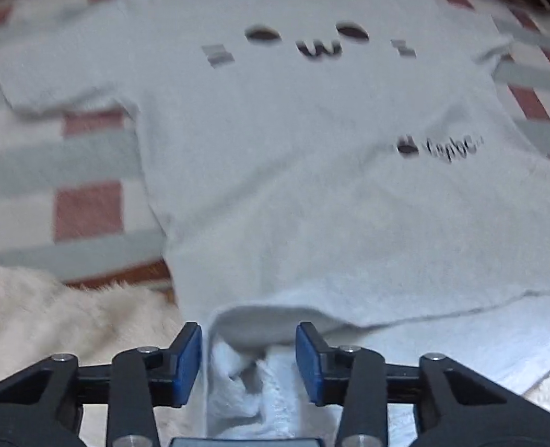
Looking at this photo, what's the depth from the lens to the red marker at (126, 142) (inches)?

Red marker not found.

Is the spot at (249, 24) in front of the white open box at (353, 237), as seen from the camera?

No white open box visible.

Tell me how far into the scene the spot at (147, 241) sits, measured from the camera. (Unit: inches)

12.1 inches.

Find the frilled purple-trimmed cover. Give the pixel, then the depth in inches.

Not in view.

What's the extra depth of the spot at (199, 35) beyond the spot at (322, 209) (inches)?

4.5 inches.

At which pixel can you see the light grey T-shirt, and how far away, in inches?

(292, 169), 14.1 inches

